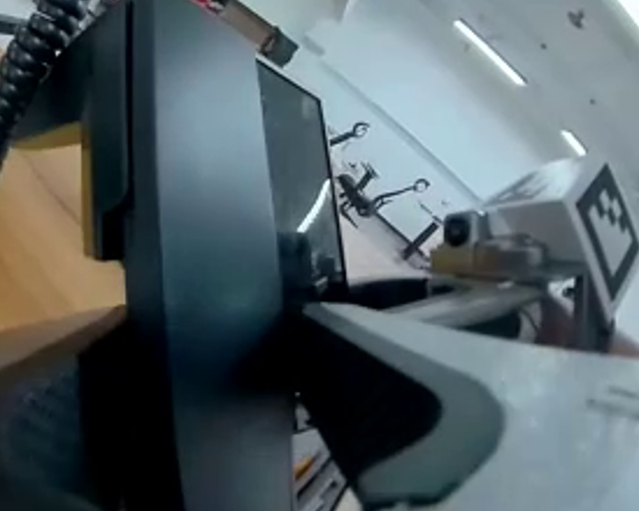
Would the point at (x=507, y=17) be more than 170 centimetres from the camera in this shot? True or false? true
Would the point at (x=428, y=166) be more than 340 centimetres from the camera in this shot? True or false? true
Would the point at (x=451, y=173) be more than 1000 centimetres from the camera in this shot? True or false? false
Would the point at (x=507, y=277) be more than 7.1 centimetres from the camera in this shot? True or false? true
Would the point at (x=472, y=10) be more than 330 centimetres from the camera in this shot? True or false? true
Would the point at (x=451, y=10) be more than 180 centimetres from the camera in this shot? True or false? true
